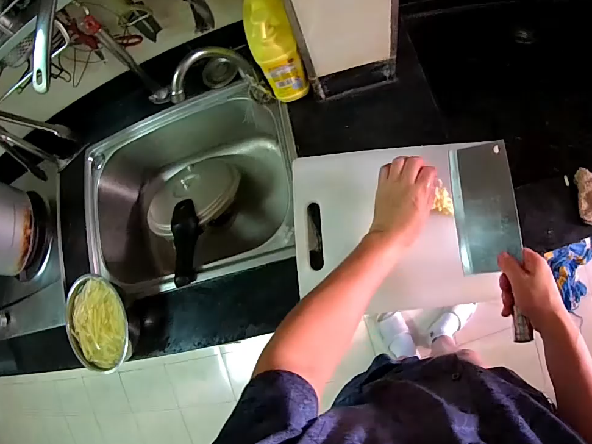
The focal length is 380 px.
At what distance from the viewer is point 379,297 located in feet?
1.918

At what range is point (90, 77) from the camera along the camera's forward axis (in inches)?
25.01

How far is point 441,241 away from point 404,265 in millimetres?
71

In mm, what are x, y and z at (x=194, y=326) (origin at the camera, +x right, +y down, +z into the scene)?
(-198, 191, 668)

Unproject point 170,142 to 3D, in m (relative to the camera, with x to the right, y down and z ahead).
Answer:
(-0.314, -0.189, 0.872)

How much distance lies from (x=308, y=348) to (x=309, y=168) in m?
0.340

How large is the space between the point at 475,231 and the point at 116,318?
63.8 centimetres

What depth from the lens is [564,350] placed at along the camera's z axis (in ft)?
1.127

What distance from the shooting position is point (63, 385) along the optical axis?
4.901 ft

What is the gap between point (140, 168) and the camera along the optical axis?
899 mm

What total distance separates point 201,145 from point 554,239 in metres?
0.822

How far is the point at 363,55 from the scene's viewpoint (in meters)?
0.549

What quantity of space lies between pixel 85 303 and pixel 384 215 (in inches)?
23.90

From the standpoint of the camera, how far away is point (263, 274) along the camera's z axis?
2.112 feet

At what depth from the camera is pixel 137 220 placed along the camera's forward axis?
3.139 feet

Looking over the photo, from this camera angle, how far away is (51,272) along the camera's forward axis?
768 mm

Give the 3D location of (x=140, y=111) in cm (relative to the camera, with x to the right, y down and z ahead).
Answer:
(-43.3, -28.8, 91.9)

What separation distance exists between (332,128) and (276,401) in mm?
547
